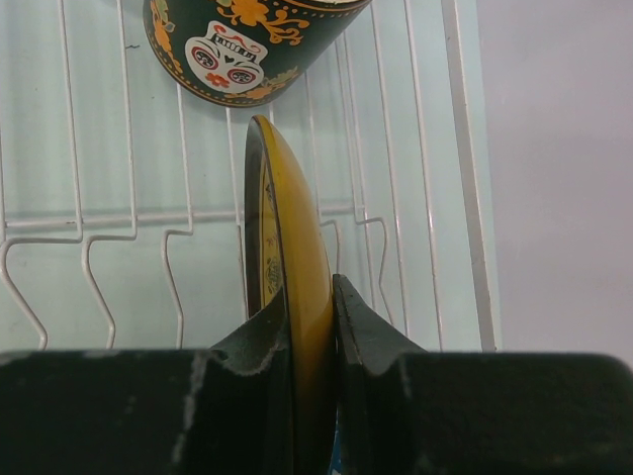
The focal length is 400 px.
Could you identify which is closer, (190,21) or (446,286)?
(190,21)

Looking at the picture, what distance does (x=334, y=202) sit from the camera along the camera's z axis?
1.017 feet

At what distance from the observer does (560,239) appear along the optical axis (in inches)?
12.87

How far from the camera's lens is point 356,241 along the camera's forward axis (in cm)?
31.7

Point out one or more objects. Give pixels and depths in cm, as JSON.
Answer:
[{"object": "plate", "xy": [286, 215], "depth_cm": 10.4}]

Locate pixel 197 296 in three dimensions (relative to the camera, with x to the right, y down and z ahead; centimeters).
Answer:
(-7.7, 3.8, 25.8)

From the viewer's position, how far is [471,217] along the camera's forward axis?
377 mm

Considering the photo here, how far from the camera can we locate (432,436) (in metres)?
0.031

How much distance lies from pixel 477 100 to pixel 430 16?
9.3 centimetres

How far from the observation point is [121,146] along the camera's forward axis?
24.3 cm

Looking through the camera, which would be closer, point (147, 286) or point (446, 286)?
point (147, 286)

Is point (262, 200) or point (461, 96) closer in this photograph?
point (262, 200)

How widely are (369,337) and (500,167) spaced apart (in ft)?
1.134

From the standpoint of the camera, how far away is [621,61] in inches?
11.20

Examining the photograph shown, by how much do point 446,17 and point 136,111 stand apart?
309mm

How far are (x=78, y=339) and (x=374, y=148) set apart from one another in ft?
0.829

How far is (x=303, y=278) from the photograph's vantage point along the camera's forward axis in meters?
0.097

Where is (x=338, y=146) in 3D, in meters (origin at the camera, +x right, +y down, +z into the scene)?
(0.018, -0.074, 0.315)
